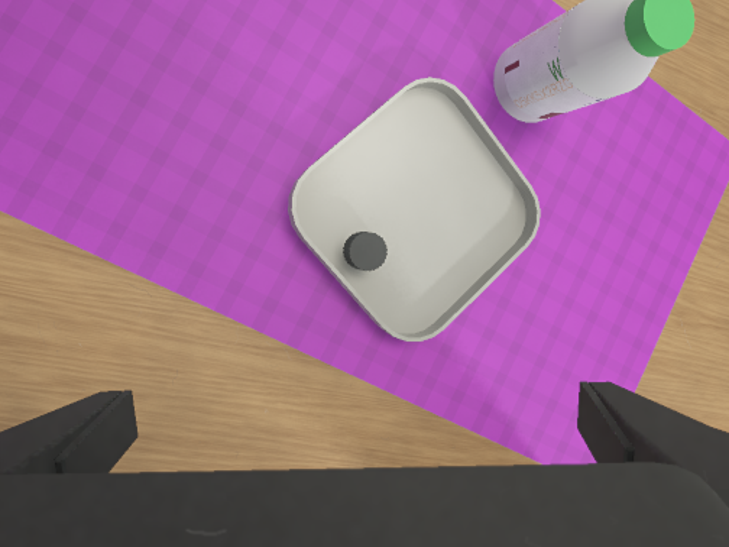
- Compute the lateral displacement of the bottle at [592, 52] from the center of the fingertips. (Unit: cm) Positive means right.
= 10.7
- Tell me how to nudge the arm so it's aiming right at the tray at [420, 209]. (Unit: cm) Count right and up as positive.
= (2.1, 0.2)
- lateral delta fingertips to the spot at [165, 238]
(Unit: cm) Positive means right.
= -12.2
- Say the depth of the spot at [165, 238]. (Unit: cm)
= 32.0
- Find which of the cap at [365, 251] and the spot at [381, 391] is closer to the robot's fingertips.
= cap at [365, 251]
- Up or down relative to the camera picture to get the arm pointing at the bottle at [592, 52]?
= up
